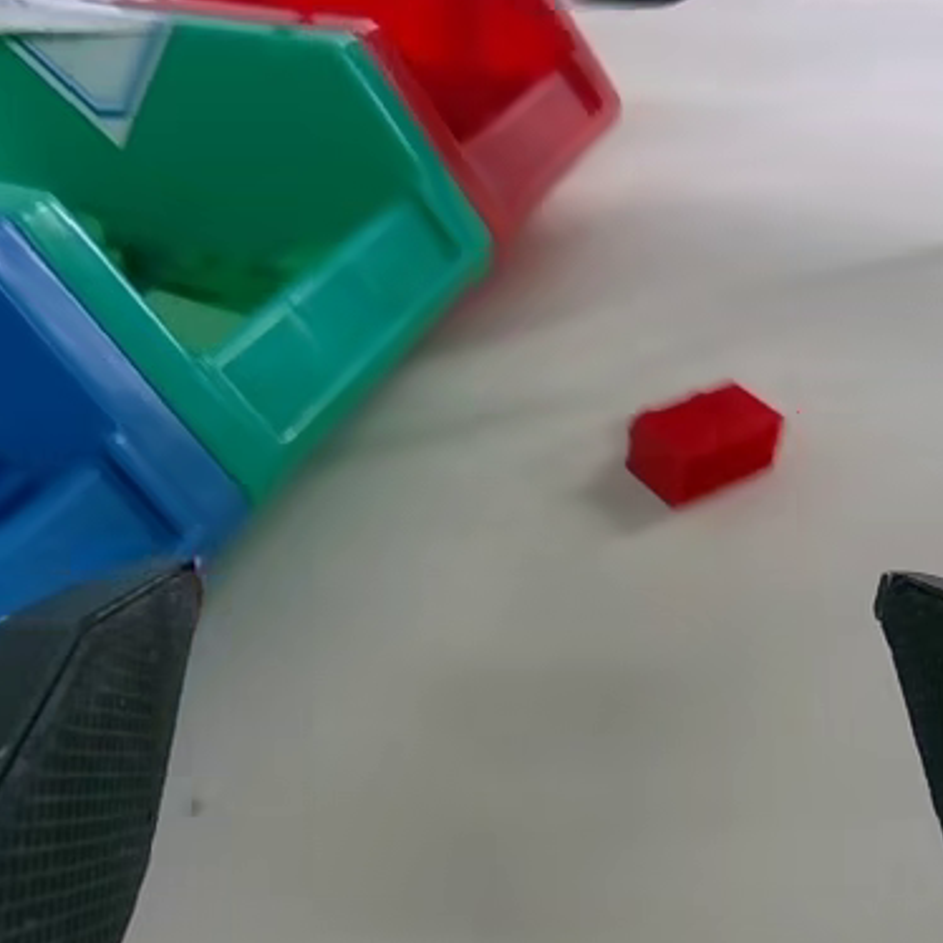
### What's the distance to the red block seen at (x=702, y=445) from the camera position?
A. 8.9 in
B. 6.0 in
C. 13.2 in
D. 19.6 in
A

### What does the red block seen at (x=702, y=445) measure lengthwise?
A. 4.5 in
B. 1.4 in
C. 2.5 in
B

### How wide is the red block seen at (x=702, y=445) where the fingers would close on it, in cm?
2.3 cm

